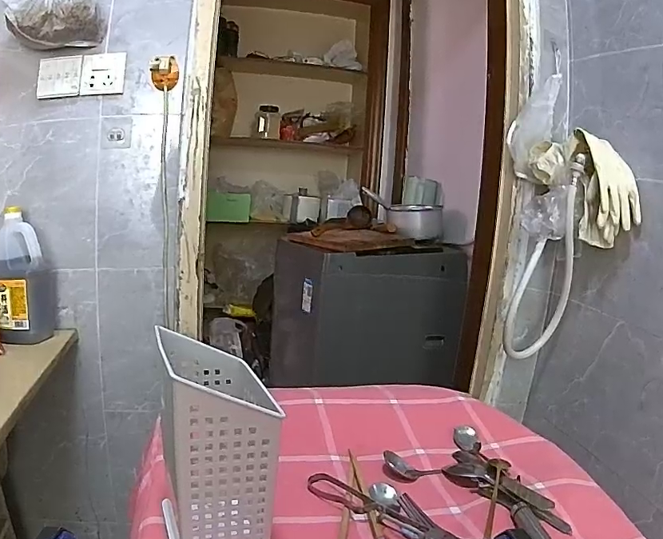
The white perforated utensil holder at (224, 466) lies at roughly 298 millimetres from the camera.
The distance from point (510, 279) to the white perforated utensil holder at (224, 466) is 953 millimetres.
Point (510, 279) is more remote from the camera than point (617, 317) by 207 millimetres.
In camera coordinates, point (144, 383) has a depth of 925 millimetres.
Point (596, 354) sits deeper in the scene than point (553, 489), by 505 millimetres.
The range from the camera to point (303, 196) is 2242 millimetres.
